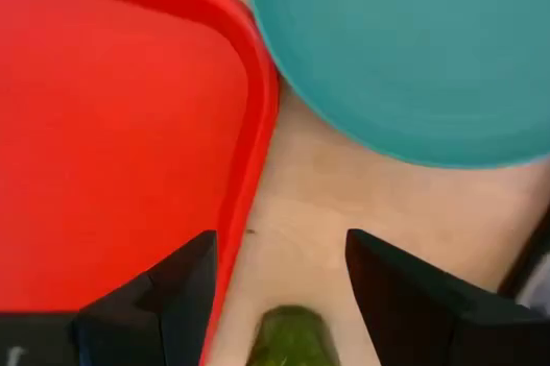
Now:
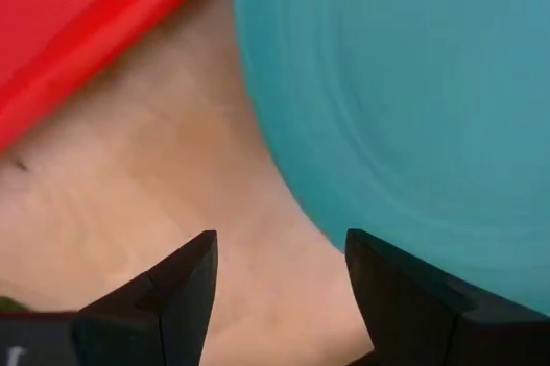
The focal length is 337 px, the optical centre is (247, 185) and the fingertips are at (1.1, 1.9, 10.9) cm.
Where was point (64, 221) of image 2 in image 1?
[285, 247]
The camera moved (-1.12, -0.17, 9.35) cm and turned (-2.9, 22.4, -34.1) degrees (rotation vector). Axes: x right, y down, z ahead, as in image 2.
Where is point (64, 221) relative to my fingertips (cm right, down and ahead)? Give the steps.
In image 1: (285, 247)
Lens distortion: small
Without the rotation = (285, 247) rotated by (2.9, -22.4, 34.1) degrees = (120, 204)
Parallax in x = 120 - 64 = 56 px
Pixels from centre = 120 - 247 = -127 px
Depth = (focal length * move right - pixels from centre * move ahead) / parallax = (337 * (-1.12) - (-127) * 9.35) / 56 = (-377.44 - (-1187.45)) / 56 = 810.01 / 56 = 14.5 cm
Right of the camera = (x - centre x) * depth / focal length = (64 - 247) * 14.5 / 337 = -7.9 cm
Down from the camera = (y - centre y) * depth / focal length = (221 - 185) * 14.5 / 337 = 1.5 cm
Offset = (right, down, depth) - fingertips = (-7.9, 1.5, 14.5) - (1.1, 1.9, 10.9) = (-9.0, -0.4, 3.6) cm
Is that point where the fingertips would close? no
